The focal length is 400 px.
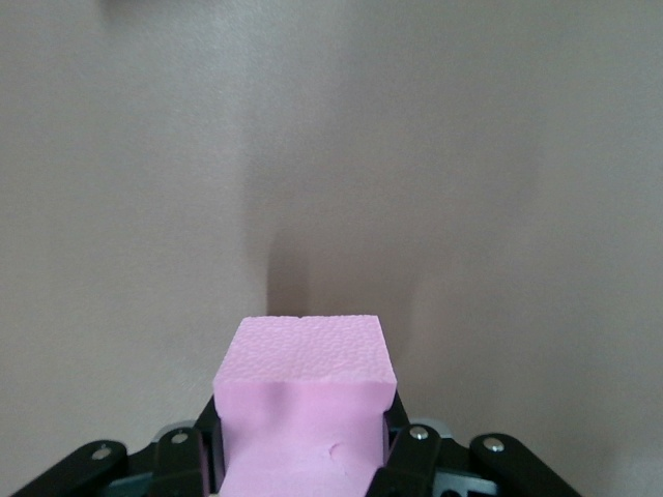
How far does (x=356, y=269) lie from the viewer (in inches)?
8.14

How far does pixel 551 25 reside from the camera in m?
0.192

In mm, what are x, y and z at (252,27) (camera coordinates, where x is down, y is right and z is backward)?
(-104, -38, -186)

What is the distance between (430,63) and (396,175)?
0.056 m

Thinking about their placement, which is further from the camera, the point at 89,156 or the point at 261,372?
the point at 89,156

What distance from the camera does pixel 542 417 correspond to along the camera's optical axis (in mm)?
225

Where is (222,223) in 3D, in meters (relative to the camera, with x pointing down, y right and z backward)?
(-0.013, -0.055, -0.198)

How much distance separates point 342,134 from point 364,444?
13.7cm

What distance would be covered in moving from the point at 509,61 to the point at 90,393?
27.0 centimetres

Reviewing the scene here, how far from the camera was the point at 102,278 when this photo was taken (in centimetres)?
19.9

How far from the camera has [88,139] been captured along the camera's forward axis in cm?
18.9

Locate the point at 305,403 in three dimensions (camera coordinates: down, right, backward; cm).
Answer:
(4.9, -0.9, -12.8)

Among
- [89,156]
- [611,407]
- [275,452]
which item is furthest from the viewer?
[611,407]

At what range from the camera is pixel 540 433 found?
0.227 metres

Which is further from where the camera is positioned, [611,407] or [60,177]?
[611,407]

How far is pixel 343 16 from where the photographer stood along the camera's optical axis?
7.36 inches

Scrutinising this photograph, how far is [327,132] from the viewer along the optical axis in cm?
19.5

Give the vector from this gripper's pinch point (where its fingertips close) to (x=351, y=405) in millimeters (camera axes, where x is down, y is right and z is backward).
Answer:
(-10, 17, 35)

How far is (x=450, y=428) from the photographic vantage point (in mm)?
222

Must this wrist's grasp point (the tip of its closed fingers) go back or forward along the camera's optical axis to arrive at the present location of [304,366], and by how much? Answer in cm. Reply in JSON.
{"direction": "back", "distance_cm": 2.7}

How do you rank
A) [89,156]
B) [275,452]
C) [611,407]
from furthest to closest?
[611,407], [89,156], [275,452]

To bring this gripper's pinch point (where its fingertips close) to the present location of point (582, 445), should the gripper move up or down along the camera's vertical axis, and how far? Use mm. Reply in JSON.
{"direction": "down", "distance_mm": 54}

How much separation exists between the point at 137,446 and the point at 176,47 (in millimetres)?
204

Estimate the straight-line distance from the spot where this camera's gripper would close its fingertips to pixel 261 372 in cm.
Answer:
3.9

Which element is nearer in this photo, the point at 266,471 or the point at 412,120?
the point at 266,471

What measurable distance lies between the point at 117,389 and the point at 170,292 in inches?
2.35

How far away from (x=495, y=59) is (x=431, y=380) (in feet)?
0.551
